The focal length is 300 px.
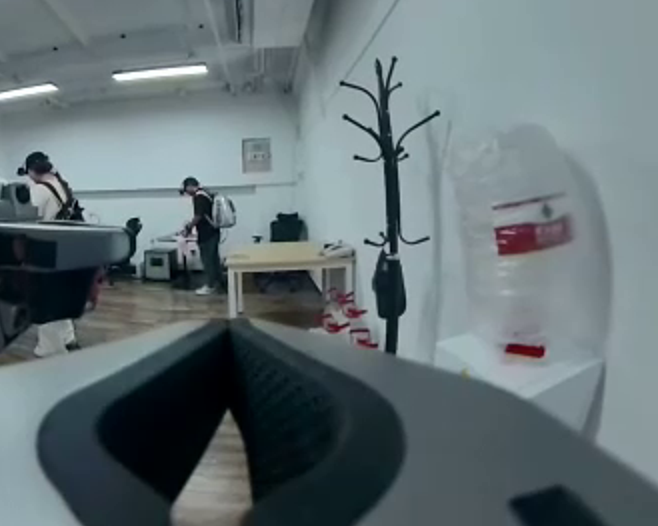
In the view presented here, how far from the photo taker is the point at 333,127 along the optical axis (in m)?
2.746

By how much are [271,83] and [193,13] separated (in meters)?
1.988

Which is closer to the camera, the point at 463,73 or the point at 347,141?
the point at 463,73

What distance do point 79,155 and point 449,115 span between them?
5423mm

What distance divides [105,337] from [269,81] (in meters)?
4.326

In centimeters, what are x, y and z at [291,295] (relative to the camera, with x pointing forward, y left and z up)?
(406.0, 48.1, -42.4)

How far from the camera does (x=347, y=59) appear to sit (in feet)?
6.730

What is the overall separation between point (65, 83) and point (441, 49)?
16.220 ft

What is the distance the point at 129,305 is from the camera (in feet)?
10.564

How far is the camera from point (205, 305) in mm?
3496

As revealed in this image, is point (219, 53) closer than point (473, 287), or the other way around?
point (473, 287)

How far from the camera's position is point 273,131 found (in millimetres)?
4540

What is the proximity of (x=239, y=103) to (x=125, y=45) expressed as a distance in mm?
2073

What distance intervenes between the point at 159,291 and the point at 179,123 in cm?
273.2

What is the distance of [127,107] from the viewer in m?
3.700

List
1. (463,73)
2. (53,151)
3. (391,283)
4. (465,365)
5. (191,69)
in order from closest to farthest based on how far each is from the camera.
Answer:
(465,365), (463,73), (391,283), (191,69), (53,151)

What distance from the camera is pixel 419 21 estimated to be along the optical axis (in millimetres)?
1086

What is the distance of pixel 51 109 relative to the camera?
3.230 meters

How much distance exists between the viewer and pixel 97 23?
1994 millimetres

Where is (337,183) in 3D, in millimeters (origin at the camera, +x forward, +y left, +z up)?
(2865, -96, 747)

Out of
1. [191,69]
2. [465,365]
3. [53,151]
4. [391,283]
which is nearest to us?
[465,365]

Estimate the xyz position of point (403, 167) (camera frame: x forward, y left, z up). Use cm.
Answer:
(155.5, -39.8, 47.3)
